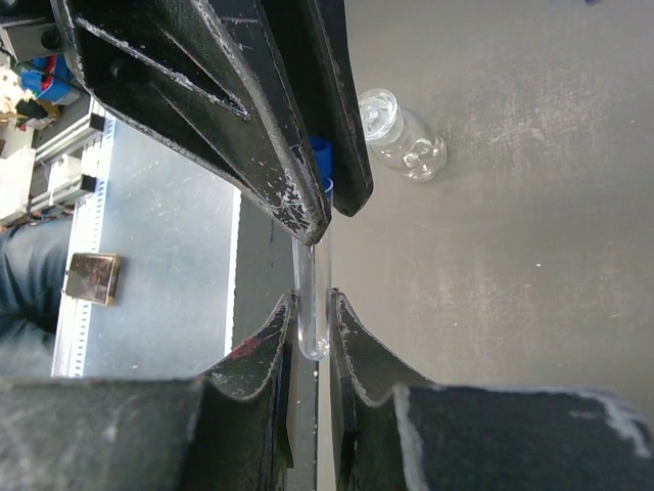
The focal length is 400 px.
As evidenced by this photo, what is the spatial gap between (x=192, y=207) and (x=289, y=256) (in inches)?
7.57

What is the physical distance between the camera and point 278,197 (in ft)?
0.352

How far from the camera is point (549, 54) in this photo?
0.296 meters

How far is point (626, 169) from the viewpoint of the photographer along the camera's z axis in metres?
0.255

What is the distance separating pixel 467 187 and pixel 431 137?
0.049m

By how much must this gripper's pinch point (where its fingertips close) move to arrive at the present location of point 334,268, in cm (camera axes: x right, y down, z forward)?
(1.1, -0.2, 23.2)

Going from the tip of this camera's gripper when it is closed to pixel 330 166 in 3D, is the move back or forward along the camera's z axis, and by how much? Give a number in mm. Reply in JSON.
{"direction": "back", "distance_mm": 37}

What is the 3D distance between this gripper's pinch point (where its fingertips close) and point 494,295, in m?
0.190

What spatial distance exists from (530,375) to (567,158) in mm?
153

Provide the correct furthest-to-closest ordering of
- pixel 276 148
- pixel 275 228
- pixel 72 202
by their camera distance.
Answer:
pixel 72 202 → pixel 275 228 → pixel 276 148

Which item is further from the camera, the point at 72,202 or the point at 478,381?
the point at 72,202

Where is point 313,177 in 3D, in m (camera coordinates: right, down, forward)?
(-0.003, -0.018, 0.101)

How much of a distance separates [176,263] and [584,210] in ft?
1.505

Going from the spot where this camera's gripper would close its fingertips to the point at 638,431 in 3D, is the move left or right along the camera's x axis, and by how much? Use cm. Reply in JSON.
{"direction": "right", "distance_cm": 2.9}

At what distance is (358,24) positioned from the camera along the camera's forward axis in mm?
415

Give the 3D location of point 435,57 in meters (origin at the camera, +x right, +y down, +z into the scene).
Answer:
(0.097, -0.170, 0.354)

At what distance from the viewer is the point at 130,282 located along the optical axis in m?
0.593

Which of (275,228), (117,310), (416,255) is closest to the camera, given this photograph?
(416,255)

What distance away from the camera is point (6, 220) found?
0.867m

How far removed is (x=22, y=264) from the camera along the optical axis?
2.776 feet

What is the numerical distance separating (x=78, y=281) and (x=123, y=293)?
0.432 feet

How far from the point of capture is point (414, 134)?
11.46 inches

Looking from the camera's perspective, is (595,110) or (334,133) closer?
(334,133)

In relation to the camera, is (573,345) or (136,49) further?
(573,345)

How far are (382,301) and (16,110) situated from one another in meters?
3.928

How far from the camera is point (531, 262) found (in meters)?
0.280

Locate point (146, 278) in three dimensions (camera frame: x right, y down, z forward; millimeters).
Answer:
(-257, 42, 568)
